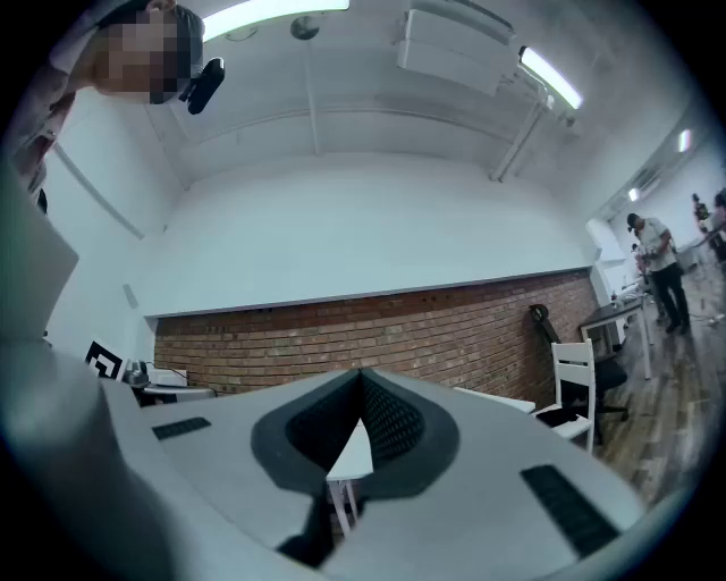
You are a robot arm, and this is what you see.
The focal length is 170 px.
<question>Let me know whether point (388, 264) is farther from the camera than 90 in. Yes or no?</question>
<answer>no</answer>
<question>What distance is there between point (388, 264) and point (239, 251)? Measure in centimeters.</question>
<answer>108 cm</answer>
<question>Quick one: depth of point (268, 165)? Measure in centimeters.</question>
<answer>151 cm</answer>
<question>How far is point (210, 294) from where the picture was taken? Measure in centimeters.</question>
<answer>95 cm</answer>
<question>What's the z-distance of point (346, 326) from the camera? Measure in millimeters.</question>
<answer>1082 mm</answer>
